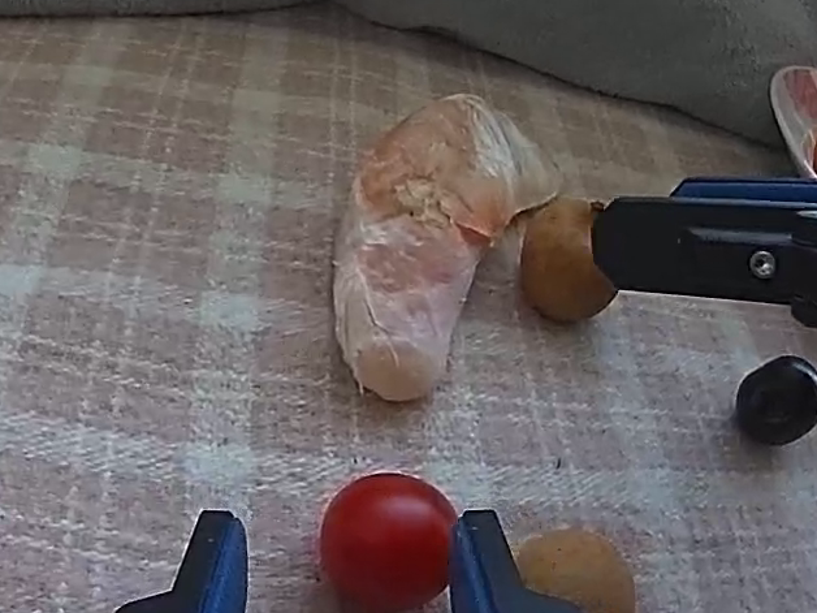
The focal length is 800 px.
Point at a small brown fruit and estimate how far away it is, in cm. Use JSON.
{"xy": [562, 281], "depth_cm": 18.6}
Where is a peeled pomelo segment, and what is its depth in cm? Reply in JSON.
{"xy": [440, 188], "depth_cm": 18.5}
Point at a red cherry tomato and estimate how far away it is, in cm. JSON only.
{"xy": [389, 522], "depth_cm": 12.6}
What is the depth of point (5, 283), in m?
0.159
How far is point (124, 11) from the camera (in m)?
0.229
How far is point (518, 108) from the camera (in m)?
0.260
